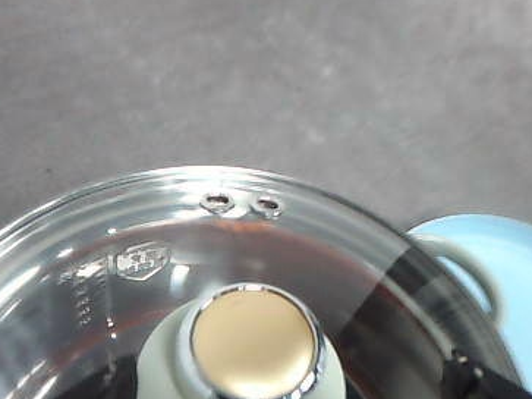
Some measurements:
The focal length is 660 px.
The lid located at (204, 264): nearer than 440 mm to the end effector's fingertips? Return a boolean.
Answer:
true
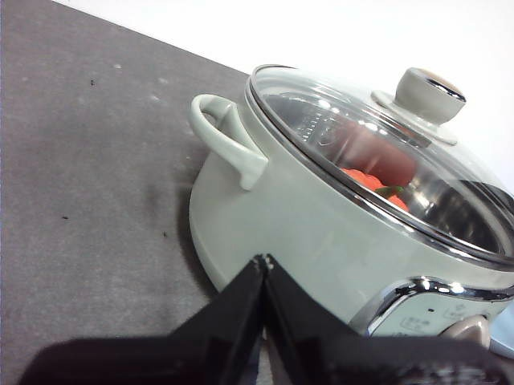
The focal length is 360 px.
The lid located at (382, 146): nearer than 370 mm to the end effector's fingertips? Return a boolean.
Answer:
true
